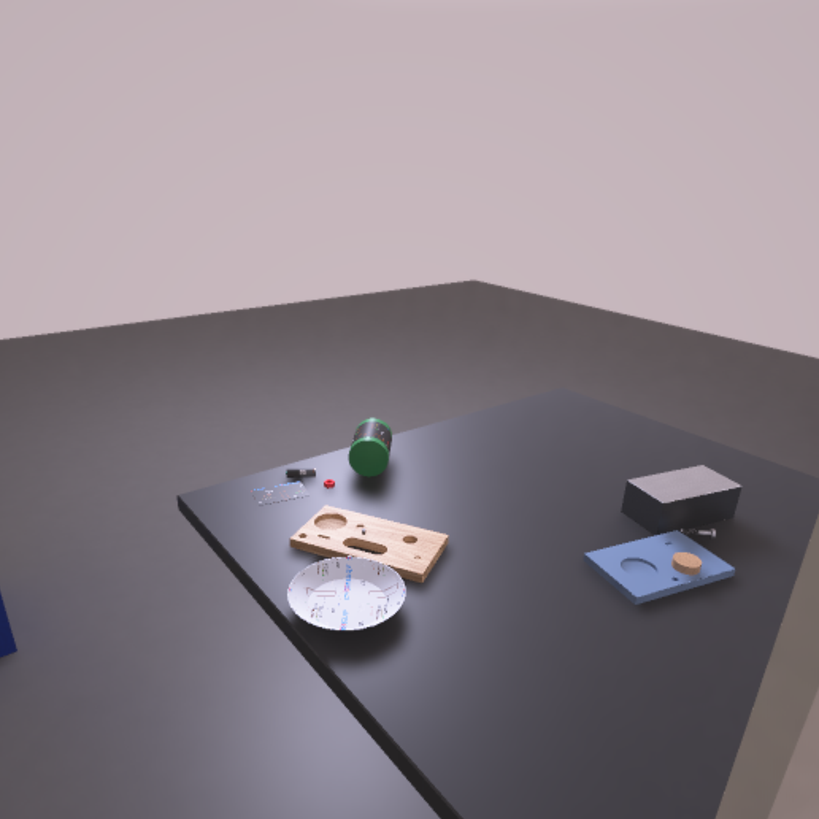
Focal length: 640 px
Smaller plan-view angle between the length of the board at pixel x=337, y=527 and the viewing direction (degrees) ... 69
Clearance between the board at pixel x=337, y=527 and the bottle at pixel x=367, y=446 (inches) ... 5.2
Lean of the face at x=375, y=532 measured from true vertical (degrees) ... 90
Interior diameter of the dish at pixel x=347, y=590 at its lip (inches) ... 5.7
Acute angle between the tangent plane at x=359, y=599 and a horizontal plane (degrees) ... 0
